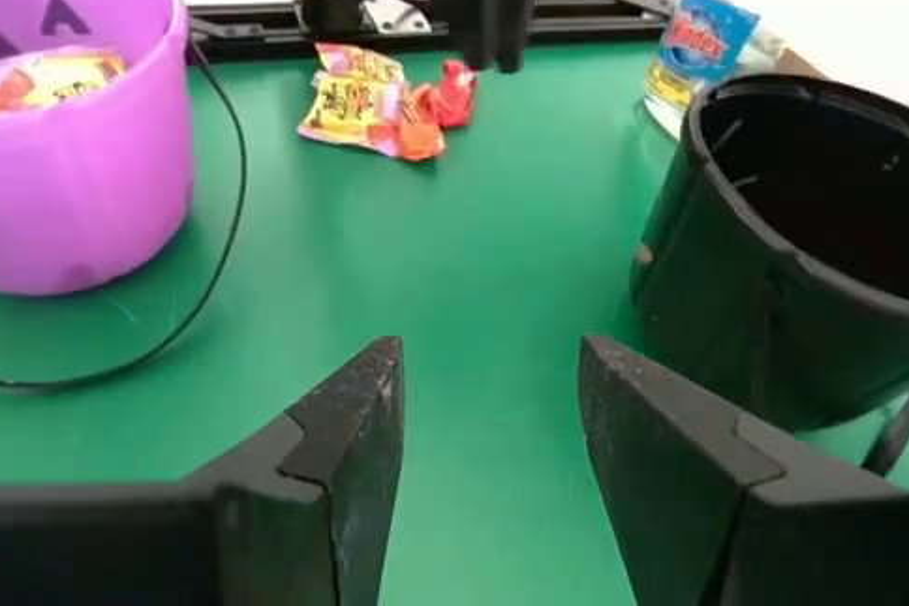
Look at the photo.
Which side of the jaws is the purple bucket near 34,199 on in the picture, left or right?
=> Left.
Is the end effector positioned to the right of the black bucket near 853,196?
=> Nope.
